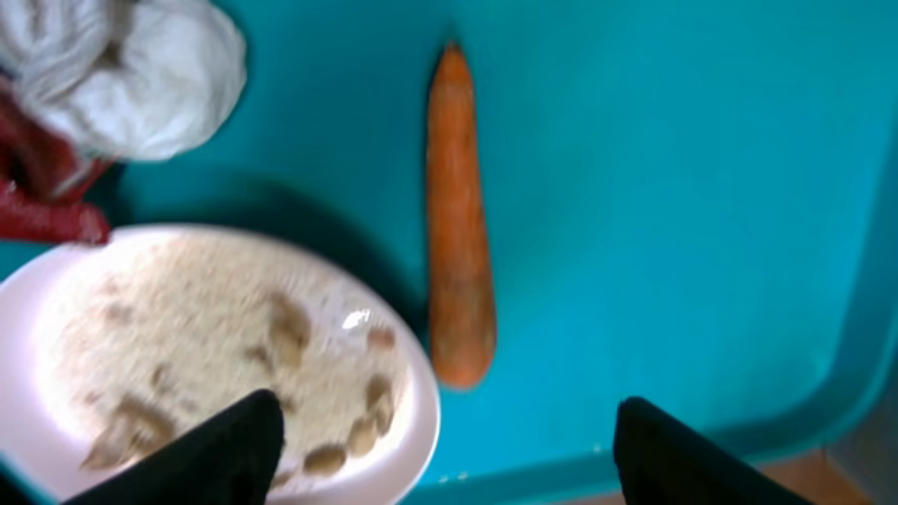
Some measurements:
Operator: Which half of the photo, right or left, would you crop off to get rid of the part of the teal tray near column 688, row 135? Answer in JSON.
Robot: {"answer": "right"}
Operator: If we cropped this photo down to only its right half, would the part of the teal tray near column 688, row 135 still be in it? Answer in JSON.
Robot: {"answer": "yes"}
